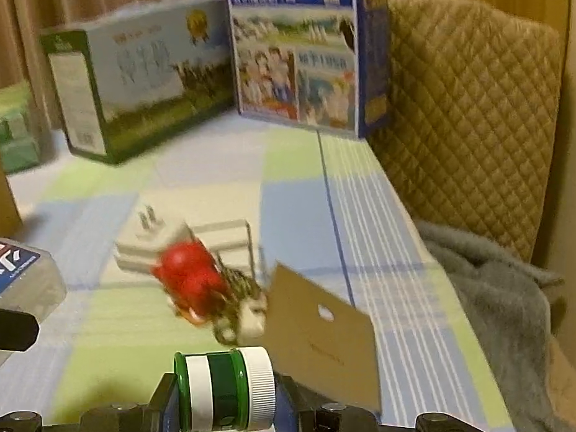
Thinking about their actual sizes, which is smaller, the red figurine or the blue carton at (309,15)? the red figurine
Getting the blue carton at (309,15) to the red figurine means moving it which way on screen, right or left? left
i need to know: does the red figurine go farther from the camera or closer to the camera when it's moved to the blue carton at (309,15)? farther
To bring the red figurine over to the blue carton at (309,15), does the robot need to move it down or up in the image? up
